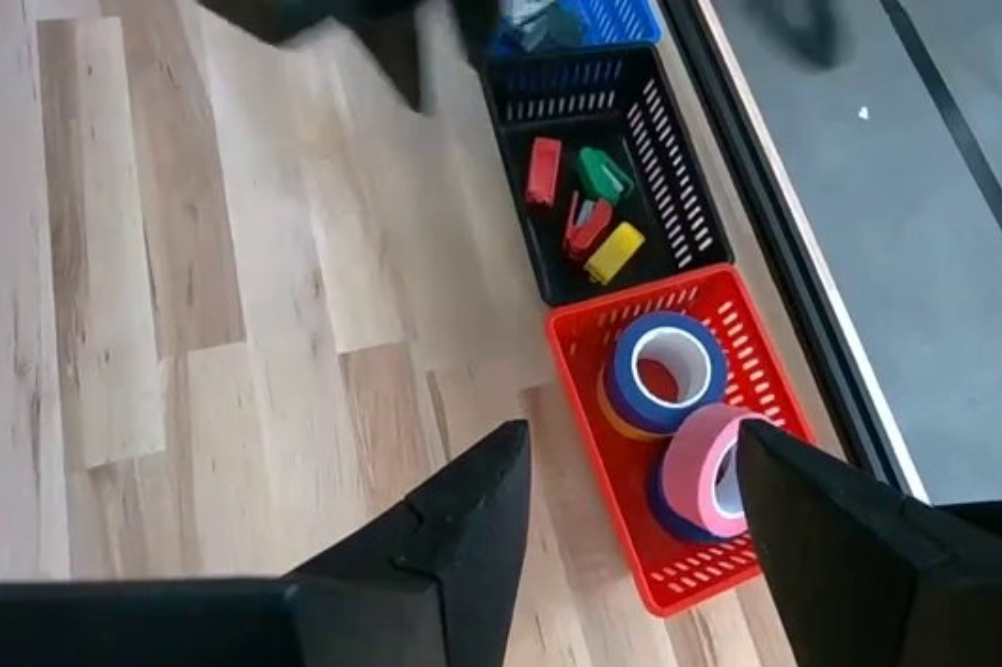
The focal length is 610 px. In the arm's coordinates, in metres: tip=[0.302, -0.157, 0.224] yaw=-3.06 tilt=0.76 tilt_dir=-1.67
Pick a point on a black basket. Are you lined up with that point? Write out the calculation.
Black basket: at (683, 198)
Where the gripper would land, going straight down: (527, 537)
Offset right in the picture ≈ 0.083 m
Offset up in the picture ≈ 0.195 m
Picture right, in the arm's axes = (cos(yaw), sin(yaw)) = (cos(-3.06), sin(-3.06)) = (-0.997, -0.082)
Picture up, in the arm's axes = (-sin(yaw), cos(yaw)) = (0.082, -0.997)
Move = offset right × picture right + offset up × picture up = 0.083 × (-0.997, -0.082) + 0.195 × (0.082, -0.997) = (-0.067, -0.201) m
Target = tip + move = (0.302, -0.157) + (-0.067, -0.201) = (0.235, -0.358) m
Length of the move = √((-0.067)² + (-0.201)²) = 0.212 m
Lined up (within 0.02 m)? 0.212 ≥ 0.02, so no
